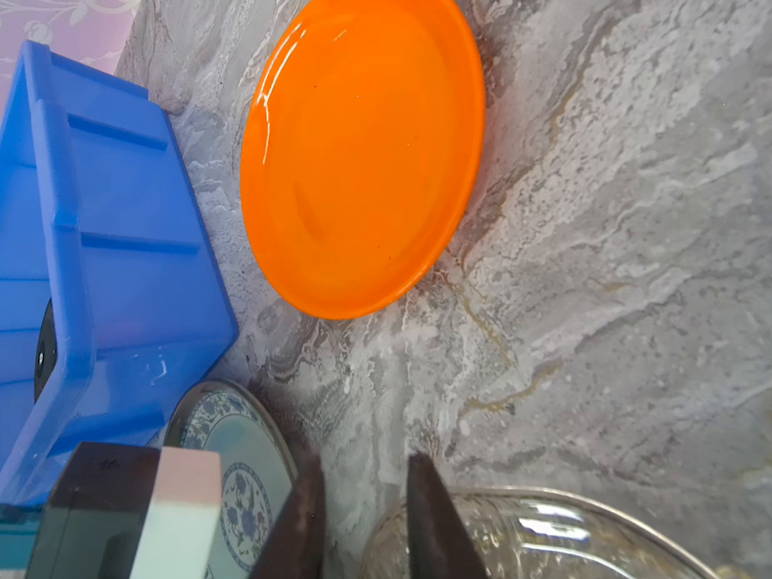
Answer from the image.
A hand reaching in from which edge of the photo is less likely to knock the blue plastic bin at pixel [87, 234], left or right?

right

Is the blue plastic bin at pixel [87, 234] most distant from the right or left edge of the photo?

right

